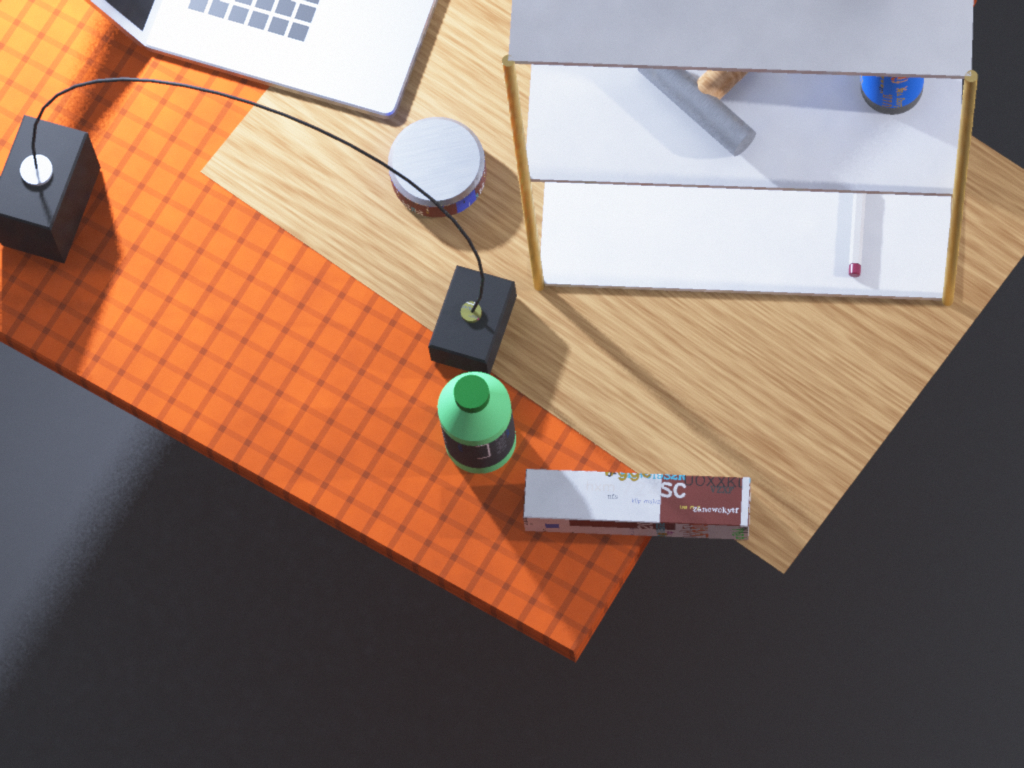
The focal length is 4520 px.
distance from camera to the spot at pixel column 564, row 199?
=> Looks like 3.97 m.
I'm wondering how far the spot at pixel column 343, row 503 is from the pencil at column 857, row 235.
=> That's roughly 0.50 m.
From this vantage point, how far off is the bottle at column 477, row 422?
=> About 3.81 m from the camera.
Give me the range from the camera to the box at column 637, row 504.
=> I'd say 3.84 m.
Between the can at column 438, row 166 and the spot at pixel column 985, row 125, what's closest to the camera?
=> The can at column 438, row 166 is closer to the camera.
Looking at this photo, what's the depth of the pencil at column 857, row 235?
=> Roughly 3.94 m from the viewpoint.
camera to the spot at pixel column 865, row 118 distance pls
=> That's 3.72 m.
